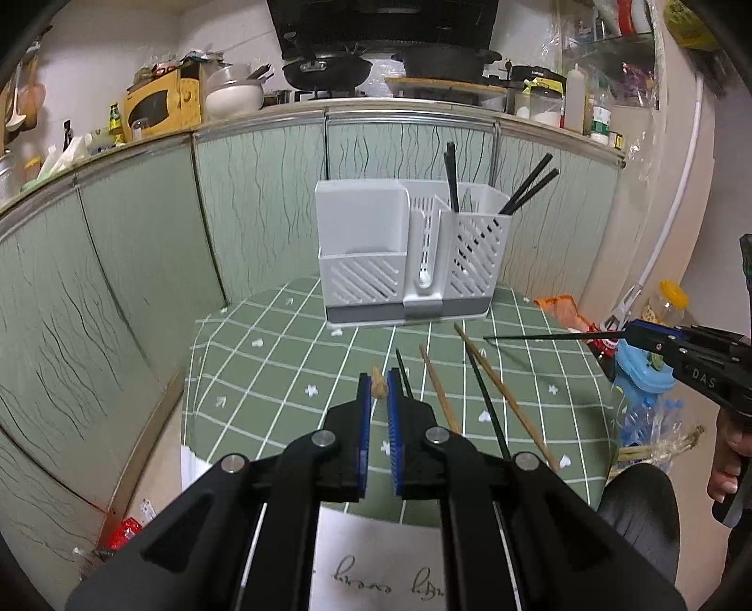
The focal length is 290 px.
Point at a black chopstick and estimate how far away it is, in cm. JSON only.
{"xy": [544, 162], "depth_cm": 25.7}
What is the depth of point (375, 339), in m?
0.381
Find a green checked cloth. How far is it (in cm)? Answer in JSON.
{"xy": [267, 370], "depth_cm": 33.1}
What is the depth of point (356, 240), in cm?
34.4
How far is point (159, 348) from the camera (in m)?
0.677
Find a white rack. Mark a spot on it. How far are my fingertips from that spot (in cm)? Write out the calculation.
Where the fingertips would meet: at (375, 387), depth ≈ 13.1 cm
White rack: at (398, 257), depth ≈ 33.8 cm
Forward = object depth − fingertip depth = 33.8 − 13.1 = 20.7 cm
Right of the fingertips ≈ 2.7 cm
Down from the fingertips ≈ -10.0 cm
Total distance = √(forward² + right² + down²) = √(20.7² + 2.7² + (-10.0)²) = 23.1 cm
